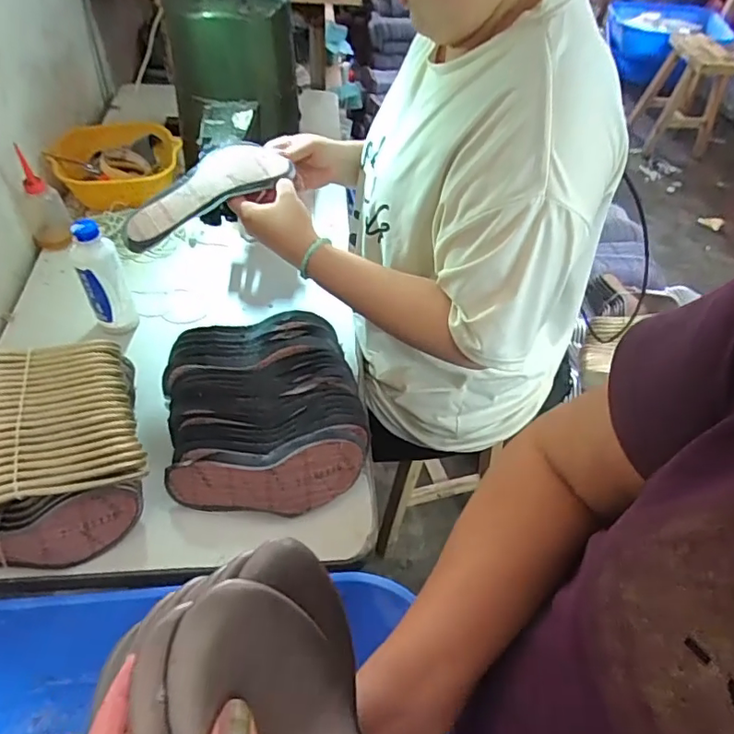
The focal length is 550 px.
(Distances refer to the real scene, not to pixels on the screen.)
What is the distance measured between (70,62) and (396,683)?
4.113 ft

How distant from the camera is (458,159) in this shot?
1.839 ft

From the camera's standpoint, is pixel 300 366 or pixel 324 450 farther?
pixel 300 366

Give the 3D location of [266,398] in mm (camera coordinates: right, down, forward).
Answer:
(-124, 39, 671)

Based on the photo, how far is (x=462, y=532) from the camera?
0.383 m

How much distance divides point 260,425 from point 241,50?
630mm

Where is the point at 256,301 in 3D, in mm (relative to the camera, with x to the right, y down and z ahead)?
(-179, -106, 887)

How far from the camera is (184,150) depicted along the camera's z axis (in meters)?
1.049

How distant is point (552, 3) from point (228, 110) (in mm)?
544

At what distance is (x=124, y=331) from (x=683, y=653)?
31.02 inches

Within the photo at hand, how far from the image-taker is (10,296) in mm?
838

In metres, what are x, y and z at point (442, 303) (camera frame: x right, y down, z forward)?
(0.085, -0.072, 0.618)

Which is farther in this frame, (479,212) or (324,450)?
(324,450)

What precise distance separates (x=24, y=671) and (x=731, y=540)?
2.362 ft

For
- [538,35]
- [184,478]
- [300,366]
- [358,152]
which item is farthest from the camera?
[358,152]

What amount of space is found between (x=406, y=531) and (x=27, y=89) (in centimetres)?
124.4

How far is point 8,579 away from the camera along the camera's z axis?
592mm

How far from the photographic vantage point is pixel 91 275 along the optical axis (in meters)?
0.721

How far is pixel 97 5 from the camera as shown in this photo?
120.1 centimetres

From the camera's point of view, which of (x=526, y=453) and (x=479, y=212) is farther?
(x=479, y=212)

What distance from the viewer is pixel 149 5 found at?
119.6 centimetres

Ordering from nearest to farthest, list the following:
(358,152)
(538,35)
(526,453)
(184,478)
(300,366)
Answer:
(526,453) < (538,35) < (184,478) < (300,366) < (358,152)

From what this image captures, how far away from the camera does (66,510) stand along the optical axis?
1.881 feet
